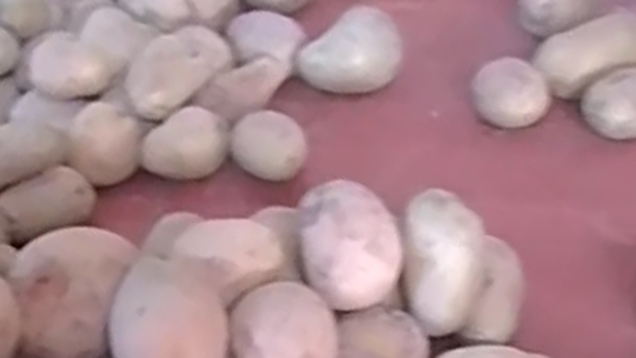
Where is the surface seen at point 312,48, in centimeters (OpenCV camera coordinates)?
(-0.4, -10.1, 71.6)

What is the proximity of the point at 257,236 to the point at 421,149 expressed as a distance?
0.739 ft

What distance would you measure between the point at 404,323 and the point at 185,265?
0.12 m

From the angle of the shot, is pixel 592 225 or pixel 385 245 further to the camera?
pixel 592 225

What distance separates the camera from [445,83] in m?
0.74

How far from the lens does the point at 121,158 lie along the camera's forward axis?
641 mm

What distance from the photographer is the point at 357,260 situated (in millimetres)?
467

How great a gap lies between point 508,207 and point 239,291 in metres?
0.23

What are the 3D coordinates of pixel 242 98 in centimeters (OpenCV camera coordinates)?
(-5.6, -5.9, 68.2)

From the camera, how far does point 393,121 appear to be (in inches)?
27.48

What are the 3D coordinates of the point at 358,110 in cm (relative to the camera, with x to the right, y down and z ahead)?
(3.1, -5.2, 71.2)

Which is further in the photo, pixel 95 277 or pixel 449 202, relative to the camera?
pixel 449 202

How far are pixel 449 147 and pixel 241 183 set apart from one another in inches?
5.98

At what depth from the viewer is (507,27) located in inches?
31.99

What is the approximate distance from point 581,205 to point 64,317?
1.143ft

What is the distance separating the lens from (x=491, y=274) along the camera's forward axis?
0.49 meters

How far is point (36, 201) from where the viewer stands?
0.59m

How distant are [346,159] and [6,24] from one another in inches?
11.92

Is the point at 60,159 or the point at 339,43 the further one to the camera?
the point at 339,43

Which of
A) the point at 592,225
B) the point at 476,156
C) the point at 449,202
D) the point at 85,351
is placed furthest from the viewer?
the point at 476,156

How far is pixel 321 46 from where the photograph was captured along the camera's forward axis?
2.344 feet

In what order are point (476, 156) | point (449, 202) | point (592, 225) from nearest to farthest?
point (449, 202)
point (592, 225)
point (476, 156)

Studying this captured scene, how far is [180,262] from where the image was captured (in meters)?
0.44
